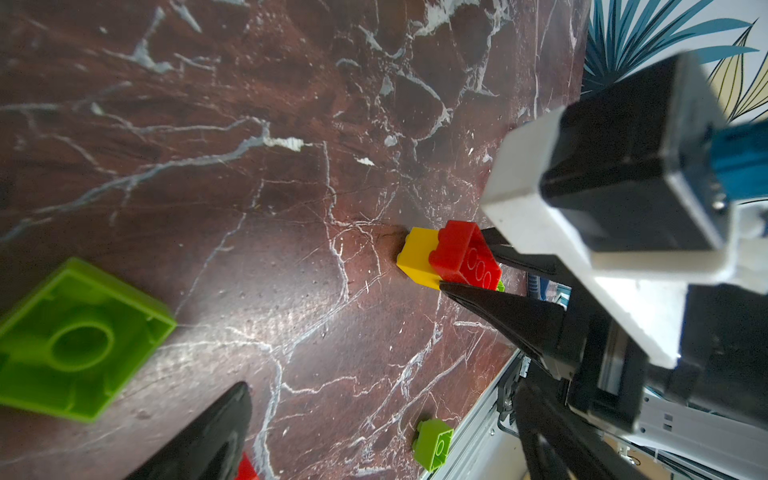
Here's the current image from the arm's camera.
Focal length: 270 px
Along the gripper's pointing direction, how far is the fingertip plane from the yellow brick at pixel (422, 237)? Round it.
Estimated 11 centimeters.
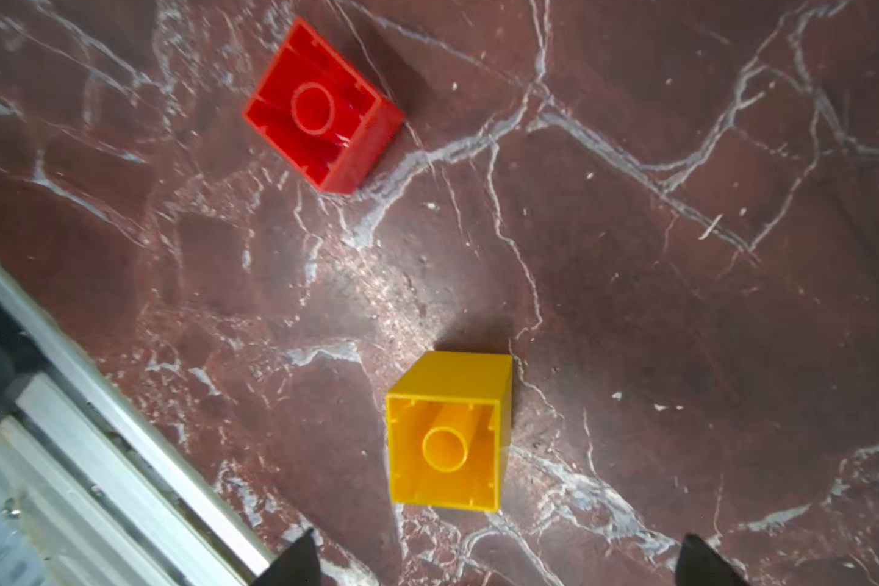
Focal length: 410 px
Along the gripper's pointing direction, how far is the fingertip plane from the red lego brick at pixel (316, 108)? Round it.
Estimated 7 centimeters.
